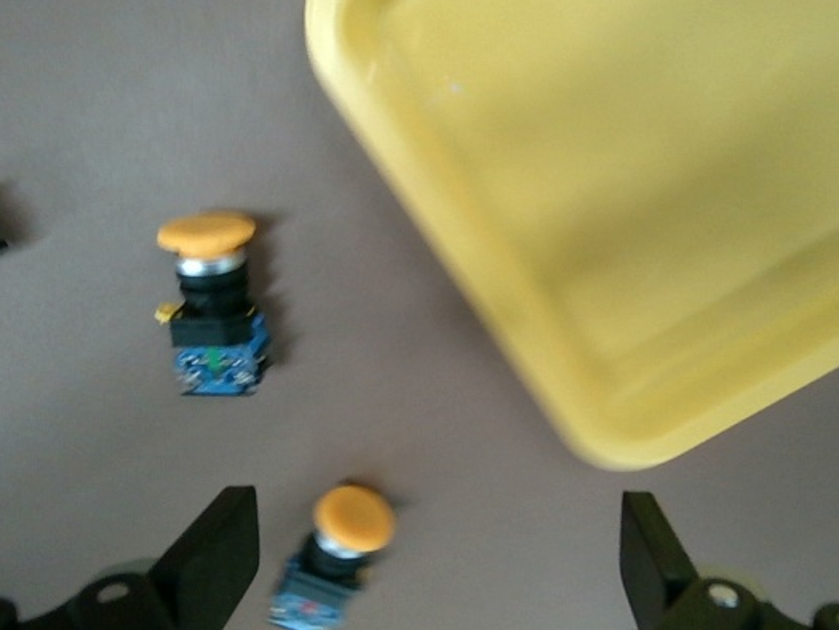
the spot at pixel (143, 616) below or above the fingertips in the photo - Below.
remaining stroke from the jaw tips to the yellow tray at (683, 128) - 13 centimeters.
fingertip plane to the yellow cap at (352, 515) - 14 centimeters.
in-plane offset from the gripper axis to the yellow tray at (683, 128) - 10 centimeters right and 11 centimeters up.
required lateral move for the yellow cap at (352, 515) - Left.
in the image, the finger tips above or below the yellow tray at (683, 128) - Below.
